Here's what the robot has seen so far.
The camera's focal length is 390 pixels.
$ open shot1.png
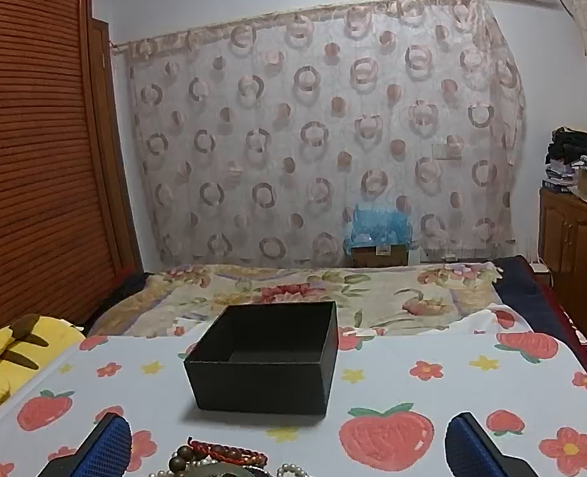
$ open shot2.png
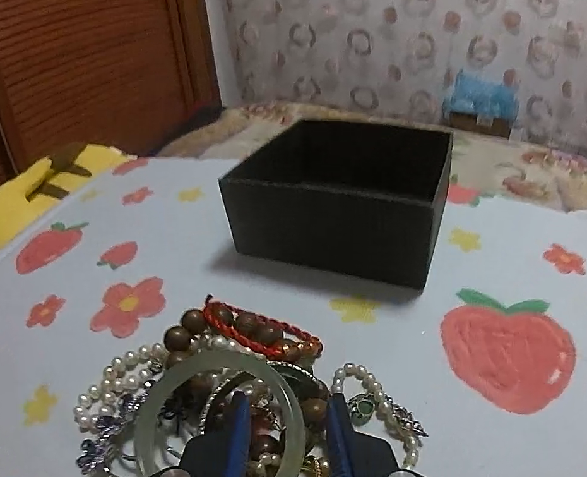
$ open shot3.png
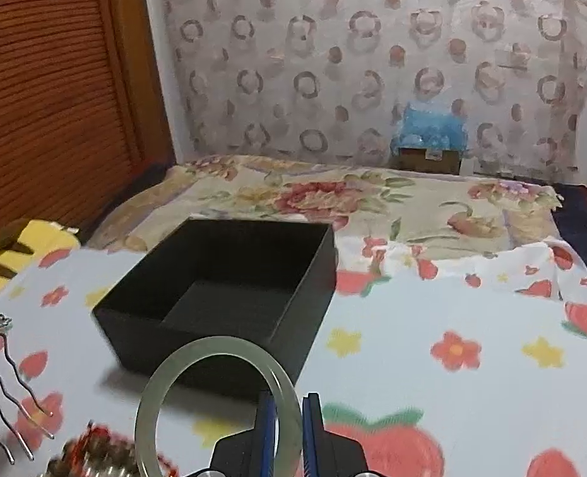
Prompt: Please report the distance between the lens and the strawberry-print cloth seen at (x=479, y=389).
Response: 0.20 m

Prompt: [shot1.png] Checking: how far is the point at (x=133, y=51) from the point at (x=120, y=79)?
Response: 0.20 m

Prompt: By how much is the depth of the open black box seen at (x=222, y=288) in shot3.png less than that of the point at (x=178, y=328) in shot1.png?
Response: 0.75 m

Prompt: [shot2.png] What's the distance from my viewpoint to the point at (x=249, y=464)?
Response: 0.12 m

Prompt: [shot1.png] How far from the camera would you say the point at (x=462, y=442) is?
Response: 0.09 m

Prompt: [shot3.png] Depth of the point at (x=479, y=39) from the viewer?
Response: 1.59 m

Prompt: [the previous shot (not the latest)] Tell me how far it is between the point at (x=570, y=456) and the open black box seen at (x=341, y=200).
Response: 0.17 m

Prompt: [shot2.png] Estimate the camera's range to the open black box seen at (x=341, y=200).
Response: 0.21 m

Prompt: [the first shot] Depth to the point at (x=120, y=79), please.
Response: 2.24 m

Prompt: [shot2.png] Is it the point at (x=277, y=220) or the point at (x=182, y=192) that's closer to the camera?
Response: the point at (x=277, y=220)

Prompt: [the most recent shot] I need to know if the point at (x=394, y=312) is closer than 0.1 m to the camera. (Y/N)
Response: N

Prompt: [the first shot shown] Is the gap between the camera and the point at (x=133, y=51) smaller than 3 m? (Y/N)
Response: Y

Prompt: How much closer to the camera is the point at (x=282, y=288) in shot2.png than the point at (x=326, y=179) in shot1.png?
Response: 1.97 m

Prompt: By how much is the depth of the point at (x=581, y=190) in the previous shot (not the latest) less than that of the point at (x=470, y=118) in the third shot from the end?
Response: 1.03 m

